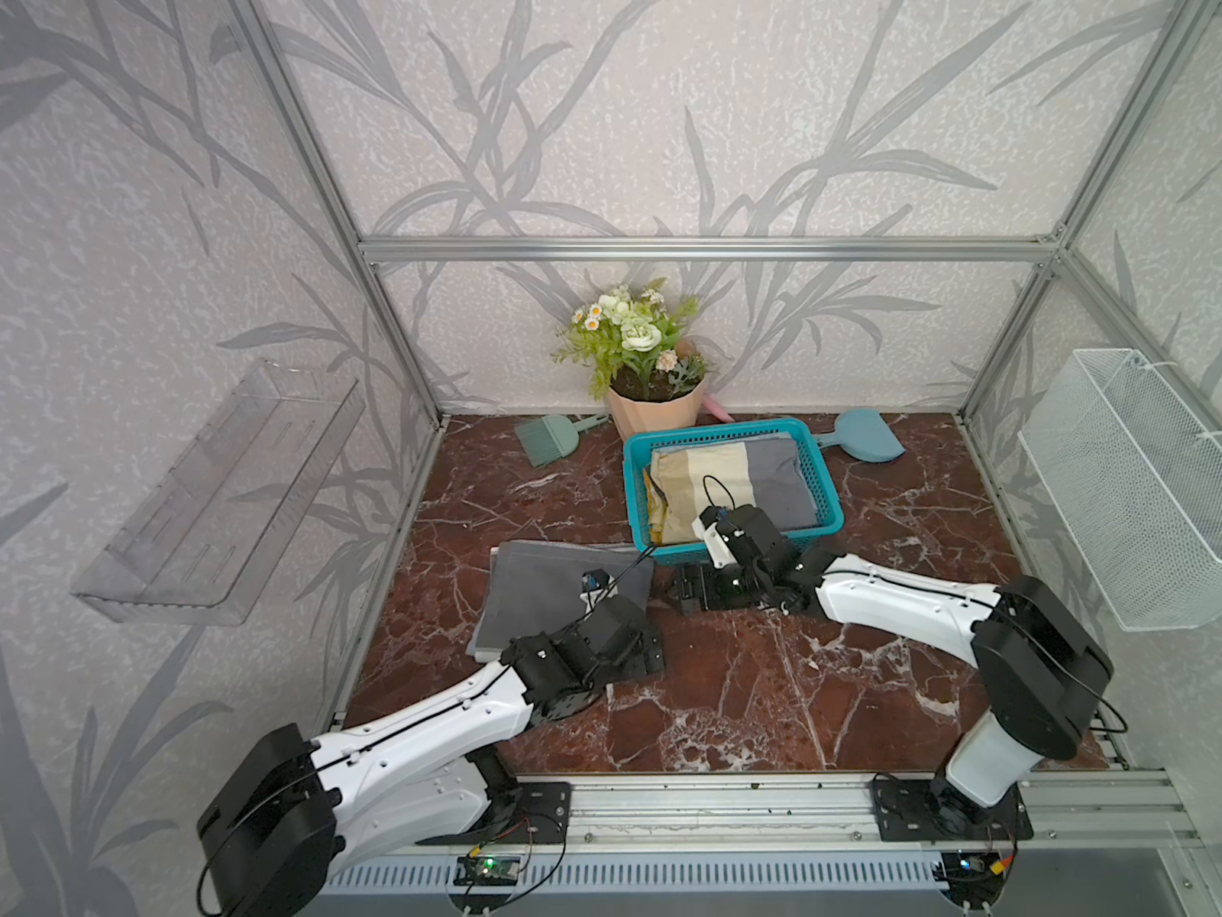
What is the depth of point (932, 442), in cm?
118.5
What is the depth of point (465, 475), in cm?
113.4
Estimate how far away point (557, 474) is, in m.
1.13
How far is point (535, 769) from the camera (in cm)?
79.1
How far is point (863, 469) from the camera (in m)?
1.15
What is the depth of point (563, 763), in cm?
79.6
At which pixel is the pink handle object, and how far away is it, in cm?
(709, 403), 123.5 cm
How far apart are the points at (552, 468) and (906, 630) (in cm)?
77.7
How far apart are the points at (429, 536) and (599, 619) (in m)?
0.56
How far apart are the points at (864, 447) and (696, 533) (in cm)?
51.2
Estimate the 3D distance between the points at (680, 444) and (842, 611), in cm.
53.0
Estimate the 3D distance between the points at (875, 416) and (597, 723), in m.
0.83
